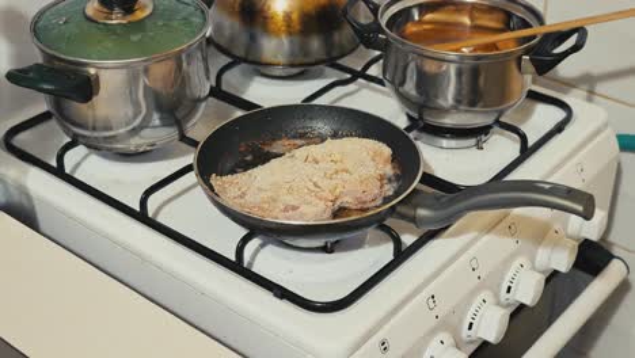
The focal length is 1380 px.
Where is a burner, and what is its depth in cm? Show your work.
Pixel: (451, 136)
Endpoints: (413, 132), (489, 137)
Apparent span = sqrt((489 - 413)**2 + (137 - 132)**2) = 76 px
True span ~ 7.9 cm
Depth = focal length * true span / apparent span = 1380 * 7.9 / 76 = 143.4 cm
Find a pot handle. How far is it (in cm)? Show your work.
Pixel: (493, 201)
Endpoints: (396, 209), (590, 194)
Apparent span = sqrt((590 - 396)**2 + (209 - 194)**2) = 195 px
True span ~ 16.9 cm
Depth = focal length * true span / apparent span = 1380 * 16.9 / 195 = 119.6 cm
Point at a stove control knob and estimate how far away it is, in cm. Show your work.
Pixel: (486, 320)
Endpoints: (476, 339), (493, 294)
Apparent span = sqrt((493 - 476)**2 + (339 - 294)**2) = 48 px
True span ~ 4.4 cm
Depth = focal length * true span / apparent span = 1380 * 4.4 / 48 = 126.5 cm
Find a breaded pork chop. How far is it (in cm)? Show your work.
Pixel: (312, 181)
Endpoints: (221, 197), (391, 167)
Apparent span = sqrt((391 - 221)**2 + (197 - 167)**2) = 173 px
True span ~ 16.0 cm
Depth = focal length * true span / apparent span = 1380 * 16.0 / 173 = 127.6 cm
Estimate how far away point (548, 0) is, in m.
1.567
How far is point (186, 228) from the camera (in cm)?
130.1
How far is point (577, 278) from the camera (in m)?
1.579
